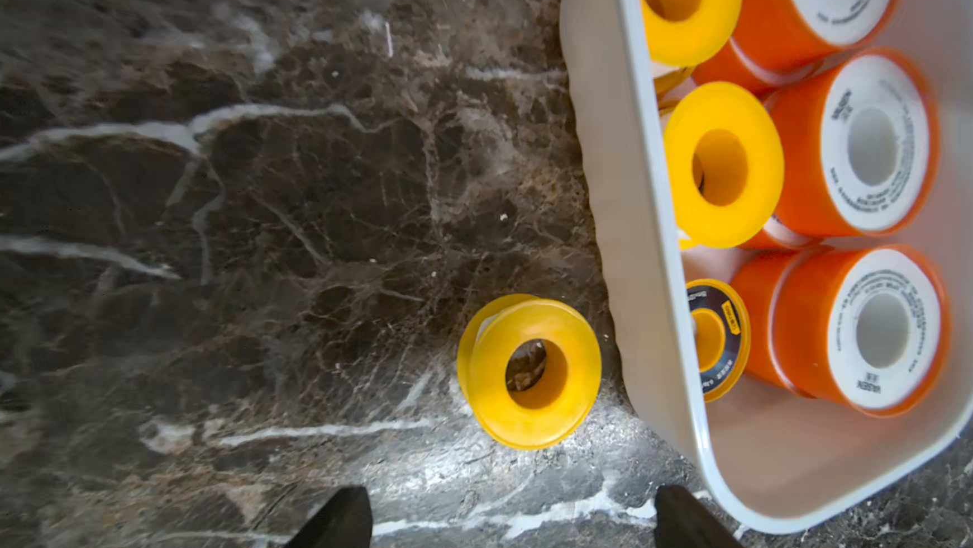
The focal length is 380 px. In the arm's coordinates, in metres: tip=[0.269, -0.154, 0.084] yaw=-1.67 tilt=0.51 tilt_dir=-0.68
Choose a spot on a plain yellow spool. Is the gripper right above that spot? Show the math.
Plain yellow spool: at (530, 418)
Where the gripper would land: (460, 403)
Gap right in the image ≈ 0.023 m
Gap up in the image ≈ 0.000 m
Image right, in the arm's axes = (cos(yaw), sin(yaw)) = (cos(-1.67), sin(-1.67)) = (-0.099, -0.995)
Image up, in the arm's axes = (-sin(yaw), cos(yaw)) = (0.995, -0.099)
Move = gap right × image right + gap up × image up = 0.023 × (-0.099, -0.995) + 0.000 × (0.995, -0.099) = (-0.002, -0.023) m
Goal = tip + move = (0.269, -0.154) + (-0.002, -0.023) = (0.267, -0.177) m
Distance to move = √((-0.002)² + (-0.023)²) = 0.023 m
Lined up (within 0.02 m)? 0.023 ≥ 0.02, so no
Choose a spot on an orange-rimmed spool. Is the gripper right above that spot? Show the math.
Orange-rimmed spool: at (862, 308)
Where the gripper would land: (460, 403)
Gap right in the image ≈ 0.167 m
Gap up in the image ≈ 0.039 m
Image right, in the arm's axes = (cos(yaw), sin(yaw)) = (cos(-1.67), sin(-1.67)) = (-0.099, -0.995)
Image up, in the arm's axes = (-sin(yaw), cos(yaw)) = (0.995, -0.099)
Move = gap right × image right + gap up × image up = 0.167 × (-0.099, -0.995) + 0.039 × (0.995, -0.099) = (0.022, -0.170) m
Goal = tip + move = (0.269, -0.154) + (0.022, -0.170) = (0.291, -0.324) m
Distance to move = √(0.022² + (-0.170)²) = 0.171 m
Lined up (within 0.02 m)? 0.171 ≥ 0.02, so no
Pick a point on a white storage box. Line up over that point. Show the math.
White storage box: at (791, 457)
Where the gripper would land: (460, 403)
Gap right in the image ≈ 0.142 m
Gap up in the image ≈ -0.024 m
Image right, in the arm's axes = (cos(yaw), sin(yaw)) = (cos(-1.67), sin(-1.67)) = (-0.099, -0.995)
Image up, in the arm's axes = (-sin(yaw), cos(yaw)) = (0.995, -0.099)
Move = gap right × image right + gap up × image up = 0.142 × (-0.099, -0.995) + (-0.024) × (0.995, -0.099) = (-0.038, -0.139) m
Goal = tip + move = (0.269, -0.154) + (-0.038, -0.139) = (0.231, -0.293) m
Distance to move = √((-0.038)² + (-0.139)²) = 0.144 m
Lined up already (within 0.02 m)? 0.144 ≥ 0.02, so no
